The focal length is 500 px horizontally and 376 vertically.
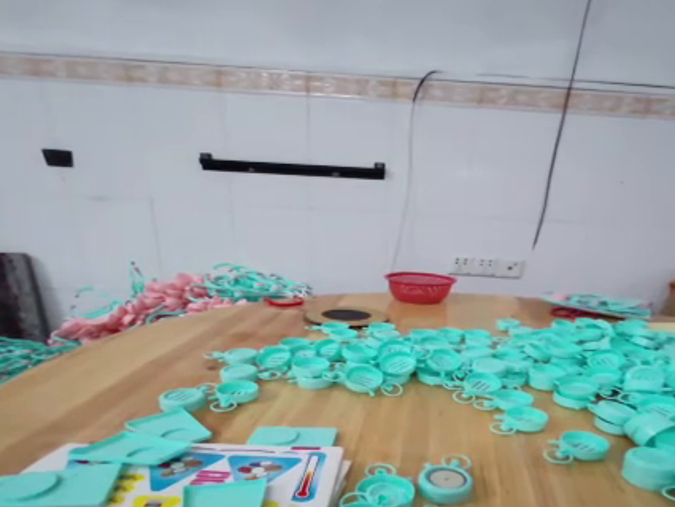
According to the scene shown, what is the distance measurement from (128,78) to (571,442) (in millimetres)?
1722

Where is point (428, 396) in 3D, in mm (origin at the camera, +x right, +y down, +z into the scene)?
(112, 231, 575)

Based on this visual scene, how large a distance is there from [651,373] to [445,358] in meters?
0.266

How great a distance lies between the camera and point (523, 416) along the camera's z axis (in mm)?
496

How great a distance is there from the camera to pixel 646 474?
14.34 inches

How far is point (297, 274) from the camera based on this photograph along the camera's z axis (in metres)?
1.710

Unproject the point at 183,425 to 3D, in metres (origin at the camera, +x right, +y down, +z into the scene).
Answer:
(-0.156, 0.227, 0.484)

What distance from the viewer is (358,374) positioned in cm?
61.5

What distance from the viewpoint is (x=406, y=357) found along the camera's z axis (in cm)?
65.1

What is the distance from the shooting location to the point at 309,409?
0.545 metres

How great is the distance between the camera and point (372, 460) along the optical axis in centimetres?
41.7

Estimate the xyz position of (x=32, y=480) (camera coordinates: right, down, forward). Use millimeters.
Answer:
(-224, 218, 352)

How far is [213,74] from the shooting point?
1.677 meters

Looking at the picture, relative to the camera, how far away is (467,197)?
1.646 m
